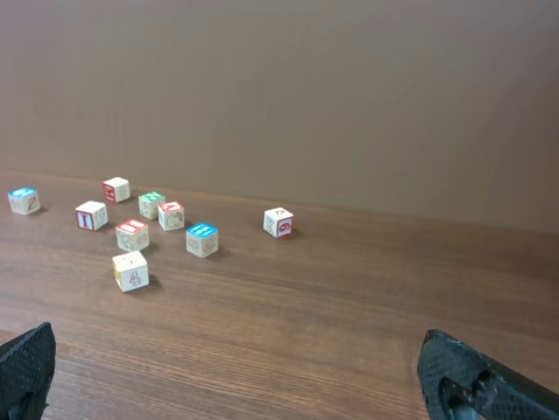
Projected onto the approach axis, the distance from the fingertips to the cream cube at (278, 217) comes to 395 mm.
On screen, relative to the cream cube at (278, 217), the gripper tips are lower.
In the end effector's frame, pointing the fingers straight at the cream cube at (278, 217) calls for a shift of 54 mm to the right and 155 mm down.
